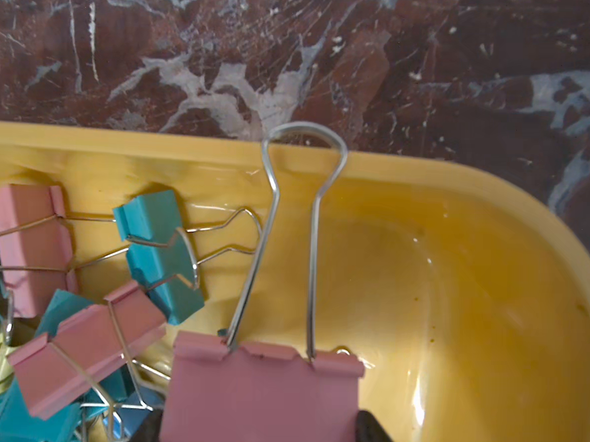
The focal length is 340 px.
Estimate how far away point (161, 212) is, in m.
0.137
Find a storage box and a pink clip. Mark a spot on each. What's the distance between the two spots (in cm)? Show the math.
Storage box: pixel (489, 179), depth ≈ 7.8 cm
Pink clip: pixel (260, 395), depth ≈ 8.7 cm
Gap in the image plane ≈ 7.4 cm
Depth gap = 8.7 − 7.8 = 0.9 cm
Straight-line distance = √(gap in the image plane² + depth gap²) = √(7.4² + 0.9²) = 7.5 cm
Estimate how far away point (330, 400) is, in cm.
8.8
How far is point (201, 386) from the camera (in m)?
0.086
